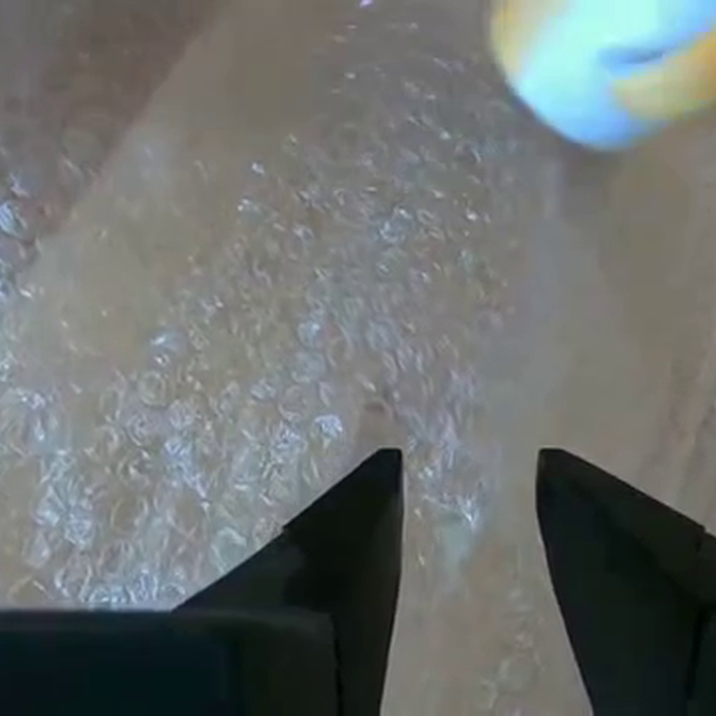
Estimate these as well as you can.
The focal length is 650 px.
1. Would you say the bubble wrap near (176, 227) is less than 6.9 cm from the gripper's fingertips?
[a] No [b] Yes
a
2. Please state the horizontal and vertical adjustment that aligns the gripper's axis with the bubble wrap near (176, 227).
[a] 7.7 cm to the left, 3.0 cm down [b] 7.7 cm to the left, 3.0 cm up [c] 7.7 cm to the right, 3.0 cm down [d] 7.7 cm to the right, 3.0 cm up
b
